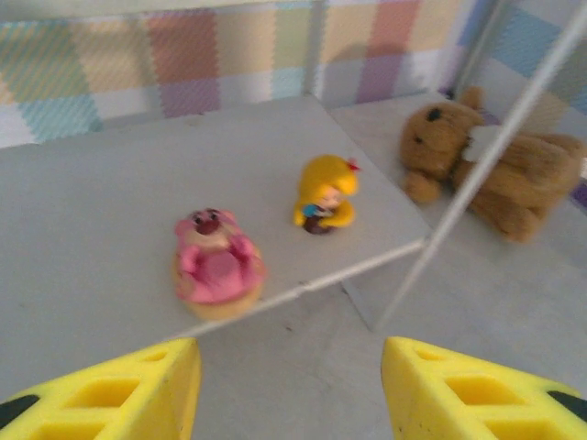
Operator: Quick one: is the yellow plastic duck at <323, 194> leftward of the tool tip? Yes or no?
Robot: no
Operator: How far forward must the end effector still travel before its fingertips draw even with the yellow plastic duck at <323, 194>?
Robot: Roughly 13.5 cm ahead of the tips.
